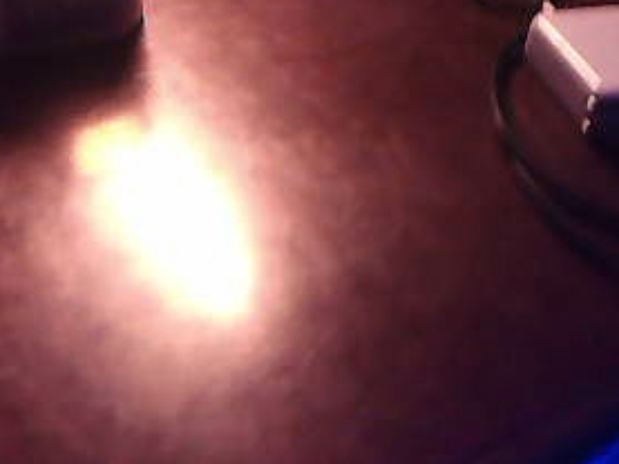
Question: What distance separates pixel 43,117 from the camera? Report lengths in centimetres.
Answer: About 46.3 centimetres.

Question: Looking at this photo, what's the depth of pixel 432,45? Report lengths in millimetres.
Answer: About 538 millimetres.

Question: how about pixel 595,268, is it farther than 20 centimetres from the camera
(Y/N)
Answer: Y.

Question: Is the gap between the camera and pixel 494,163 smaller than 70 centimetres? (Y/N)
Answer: Y.

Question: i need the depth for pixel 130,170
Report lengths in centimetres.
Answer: About 43.7 centimetres.

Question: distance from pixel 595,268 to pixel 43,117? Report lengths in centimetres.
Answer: About 25.1 centimetres.

